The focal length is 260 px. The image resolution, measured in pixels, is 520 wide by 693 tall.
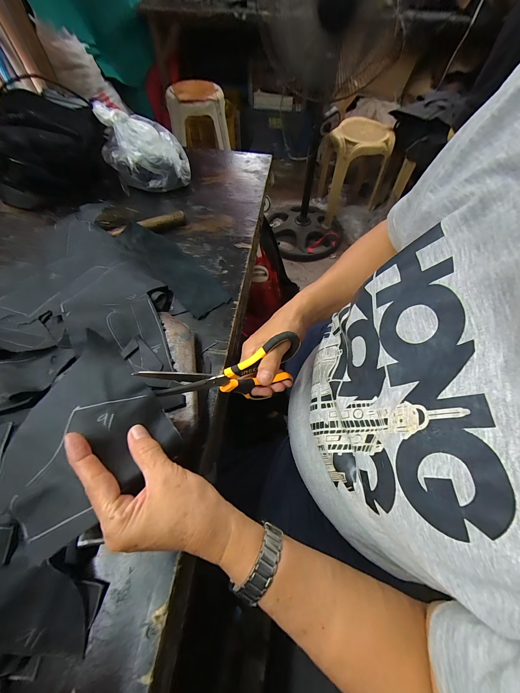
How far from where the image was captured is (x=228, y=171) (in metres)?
0.596

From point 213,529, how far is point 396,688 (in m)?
0.162

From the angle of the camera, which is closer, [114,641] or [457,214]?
[457,214]

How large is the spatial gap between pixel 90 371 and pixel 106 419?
0.161 feet

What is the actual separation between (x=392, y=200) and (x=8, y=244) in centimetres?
161.8

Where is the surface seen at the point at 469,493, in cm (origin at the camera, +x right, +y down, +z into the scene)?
(11.0, 7.7, 13.7)

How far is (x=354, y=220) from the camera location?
4.922 feet

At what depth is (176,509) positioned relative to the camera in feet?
0.639

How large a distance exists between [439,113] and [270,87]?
1.006 meters

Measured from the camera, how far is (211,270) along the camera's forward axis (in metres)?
0.449

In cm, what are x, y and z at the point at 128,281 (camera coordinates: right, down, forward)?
(-20.3, -10.1, 40.6)

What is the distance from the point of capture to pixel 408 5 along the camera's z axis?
42.46 inches

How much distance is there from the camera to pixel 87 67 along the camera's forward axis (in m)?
1.454

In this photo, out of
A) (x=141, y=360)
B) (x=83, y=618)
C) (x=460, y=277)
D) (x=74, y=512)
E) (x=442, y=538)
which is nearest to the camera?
(x=442, y=538)

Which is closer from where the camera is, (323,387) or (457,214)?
(457,214)

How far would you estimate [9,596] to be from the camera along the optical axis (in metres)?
0.210

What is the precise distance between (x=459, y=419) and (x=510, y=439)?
23 millimetres

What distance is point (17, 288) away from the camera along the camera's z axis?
1.380ft

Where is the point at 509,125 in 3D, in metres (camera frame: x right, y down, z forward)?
(0.158, -0.141, 0.167)

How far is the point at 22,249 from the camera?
1.546ft

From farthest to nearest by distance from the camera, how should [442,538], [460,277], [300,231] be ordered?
[300,231], [460,277], [442,538]

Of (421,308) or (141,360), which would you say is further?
(141,360)

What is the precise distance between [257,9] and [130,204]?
1389mm
